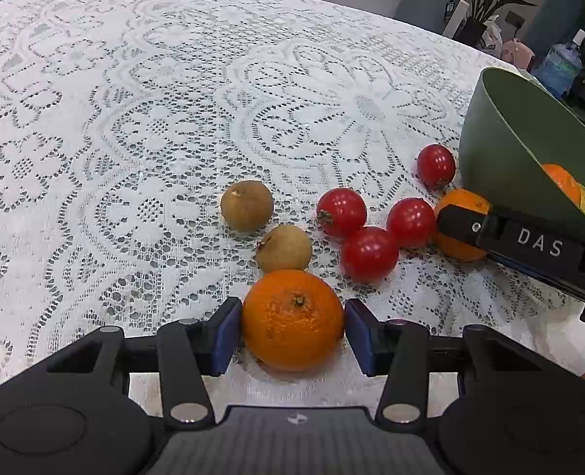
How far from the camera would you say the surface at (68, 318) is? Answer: 14.4 centimetres.
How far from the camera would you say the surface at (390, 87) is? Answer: 34.1 centimetres.
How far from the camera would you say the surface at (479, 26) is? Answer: 162.4 centimetres.
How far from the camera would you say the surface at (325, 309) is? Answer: 13.7 centimetres.
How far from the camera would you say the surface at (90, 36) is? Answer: 27.6 centimetres.
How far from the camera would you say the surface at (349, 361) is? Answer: 17.0 centimetres.
